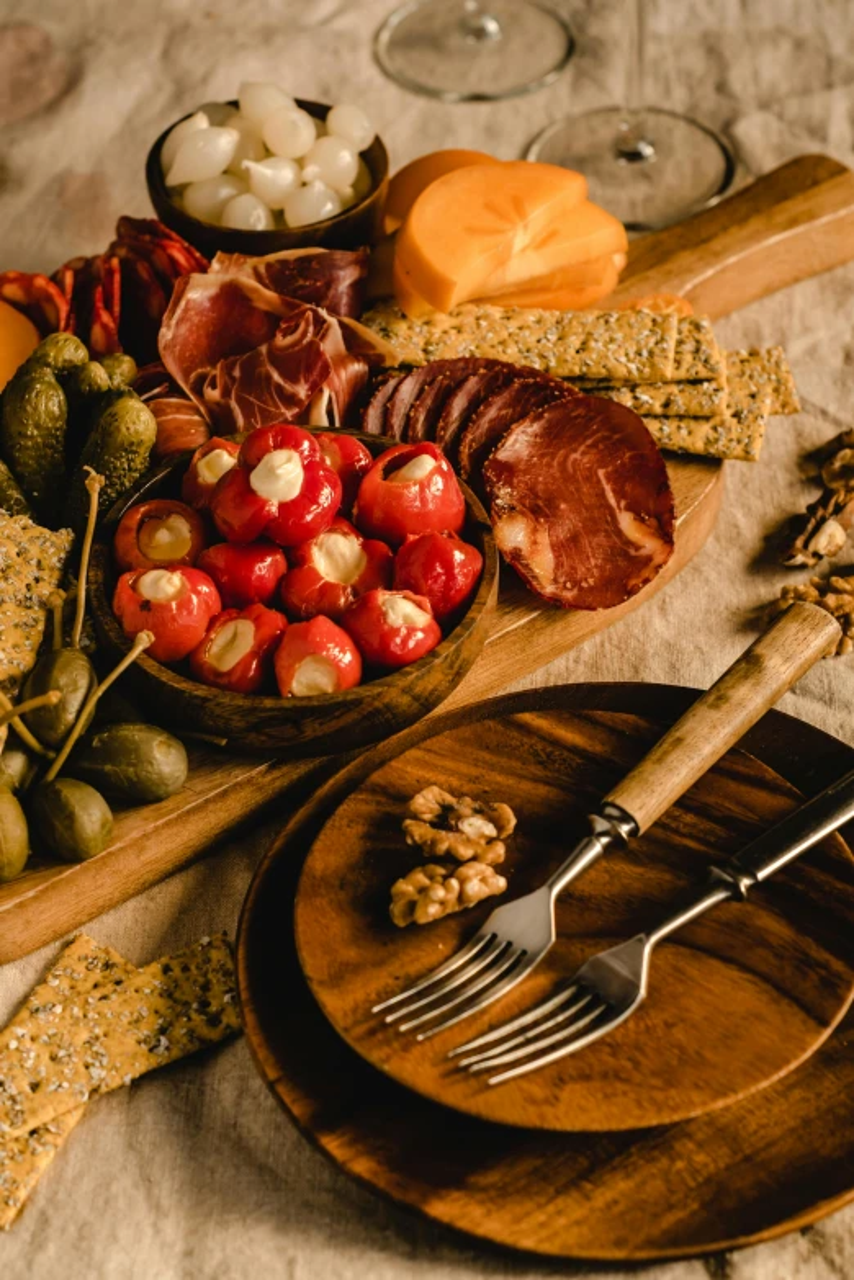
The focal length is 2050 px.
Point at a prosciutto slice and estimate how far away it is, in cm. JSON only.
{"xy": [262, 353], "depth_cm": 71.8}
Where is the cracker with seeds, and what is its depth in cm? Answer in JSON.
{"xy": [539, 339], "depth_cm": 73.5}
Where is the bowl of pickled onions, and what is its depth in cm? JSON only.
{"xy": [270, 174], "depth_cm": 75.5}
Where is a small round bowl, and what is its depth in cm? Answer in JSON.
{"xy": [295, 713], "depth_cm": 60.1}
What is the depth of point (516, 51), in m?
1.009
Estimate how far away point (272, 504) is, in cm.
61.9
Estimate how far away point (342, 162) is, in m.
0.769
